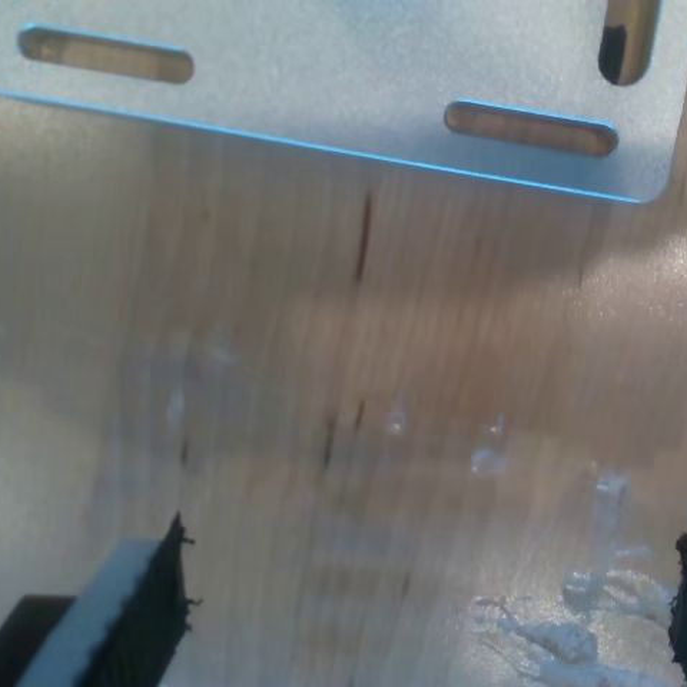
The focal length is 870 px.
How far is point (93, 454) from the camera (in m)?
0.171
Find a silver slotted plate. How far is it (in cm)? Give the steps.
Position in the image: (369, 86)
Edges: (46, 100), (683, 100)
Apparent size = 683 - 46 = 637 px
Actual size ≈ 11.4 cm
Depth = focal length × actual size / apparent size = 870 × 11.4 / 637 = 15.6 cm
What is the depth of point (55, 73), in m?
0.158
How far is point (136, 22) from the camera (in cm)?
15.6
